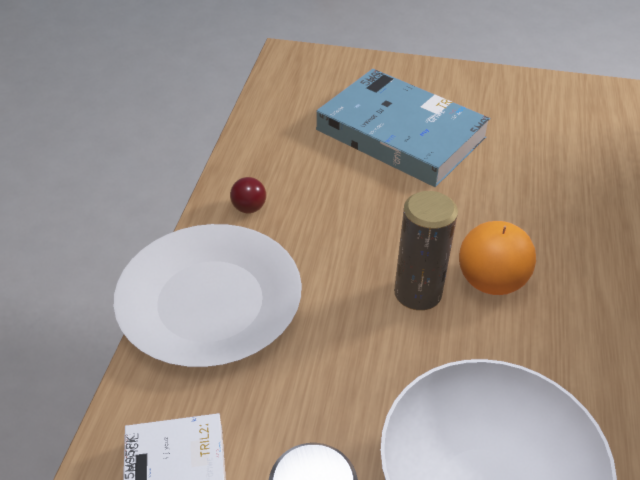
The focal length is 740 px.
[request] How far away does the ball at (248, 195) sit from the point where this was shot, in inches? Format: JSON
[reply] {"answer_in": 34.9}
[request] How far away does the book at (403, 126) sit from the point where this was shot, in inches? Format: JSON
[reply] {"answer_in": 38.9}
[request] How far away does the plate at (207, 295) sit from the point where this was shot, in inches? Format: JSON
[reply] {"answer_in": 32.3}
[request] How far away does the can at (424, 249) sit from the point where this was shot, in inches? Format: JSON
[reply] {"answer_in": 29.1}
